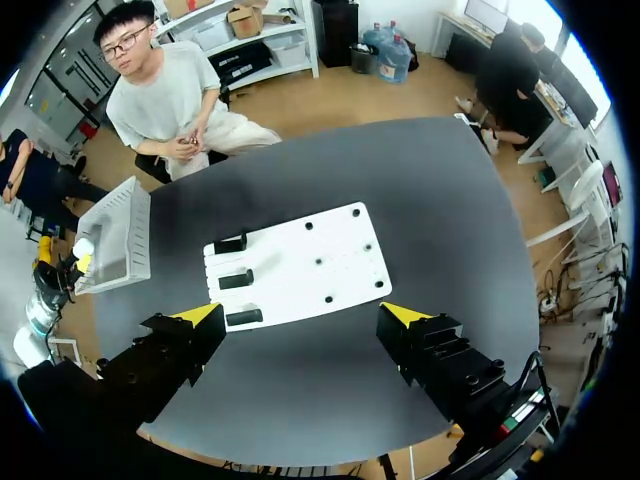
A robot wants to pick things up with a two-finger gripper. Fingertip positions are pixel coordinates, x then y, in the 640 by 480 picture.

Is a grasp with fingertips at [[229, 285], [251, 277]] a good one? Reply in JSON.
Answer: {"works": false, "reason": "too_narrow"}

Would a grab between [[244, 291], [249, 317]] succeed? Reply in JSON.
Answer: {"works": false, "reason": "misses"}

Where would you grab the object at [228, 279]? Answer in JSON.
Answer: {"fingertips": [[238, 269], [243, 294]]}

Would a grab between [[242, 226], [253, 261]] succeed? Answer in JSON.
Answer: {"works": true}

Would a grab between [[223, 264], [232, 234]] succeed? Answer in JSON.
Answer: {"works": true}

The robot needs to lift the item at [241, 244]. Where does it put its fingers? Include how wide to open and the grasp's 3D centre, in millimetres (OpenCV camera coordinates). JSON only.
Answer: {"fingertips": [[233, 236], [236, 258]], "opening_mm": 40, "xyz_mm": [-124, 24, 343]}

